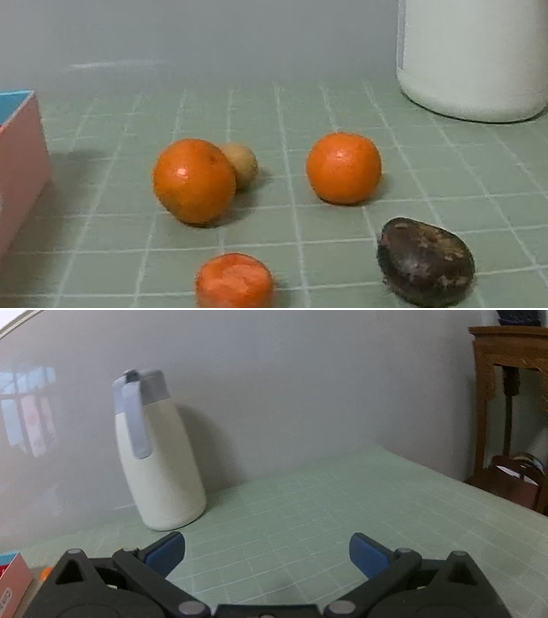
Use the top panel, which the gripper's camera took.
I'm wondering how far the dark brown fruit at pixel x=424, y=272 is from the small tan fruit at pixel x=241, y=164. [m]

0.126

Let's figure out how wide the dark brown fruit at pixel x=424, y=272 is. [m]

0.041

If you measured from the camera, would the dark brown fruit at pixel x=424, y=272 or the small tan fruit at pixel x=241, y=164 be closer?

dark brown fruit

